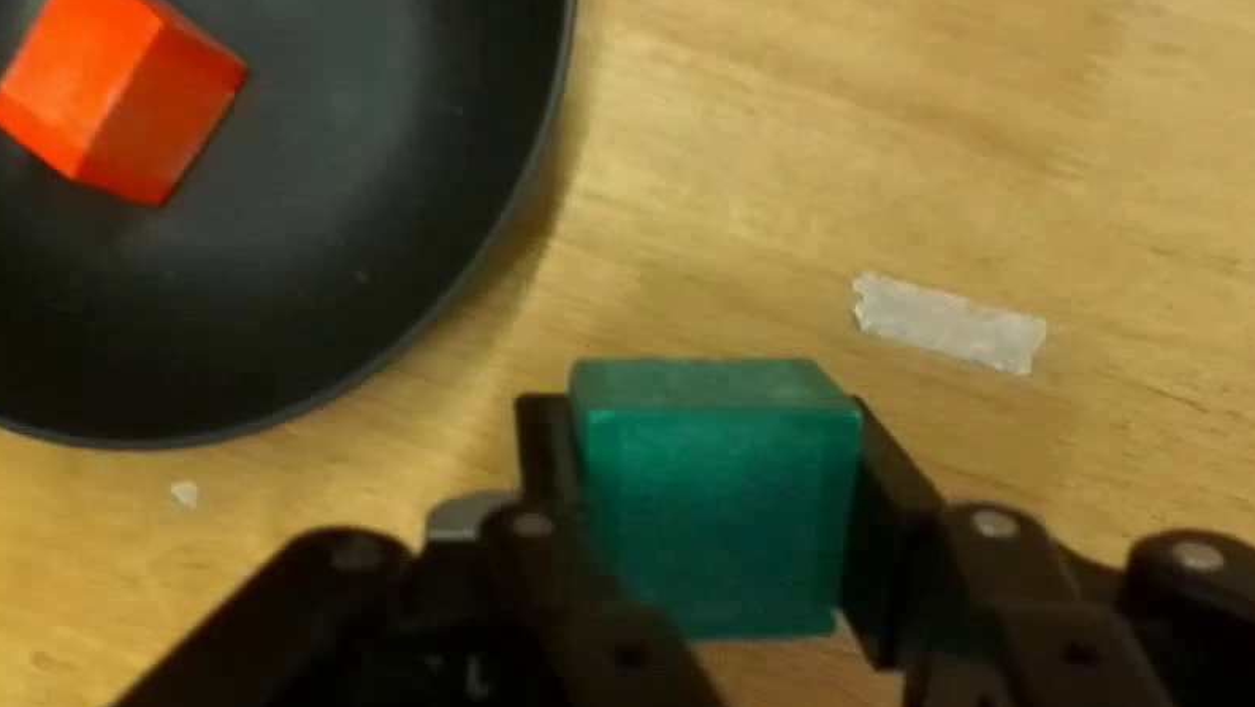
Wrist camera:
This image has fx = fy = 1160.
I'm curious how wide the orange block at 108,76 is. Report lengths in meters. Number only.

0.043

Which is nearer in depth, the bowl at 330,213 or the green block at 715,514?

green block

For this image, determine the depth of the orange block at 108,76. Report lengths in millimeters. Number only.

234

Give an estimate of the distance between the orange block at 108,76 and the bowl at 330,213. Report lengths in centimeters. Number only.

5.7

